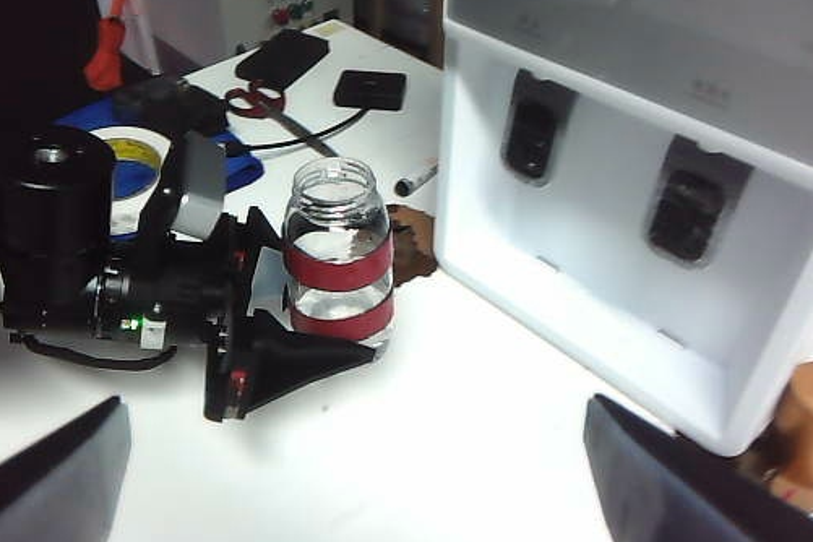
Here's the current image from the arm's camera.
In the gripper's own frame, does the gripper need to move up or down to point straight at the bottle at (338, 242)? down
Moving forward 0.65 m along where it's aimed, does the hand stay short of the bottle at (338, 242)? no
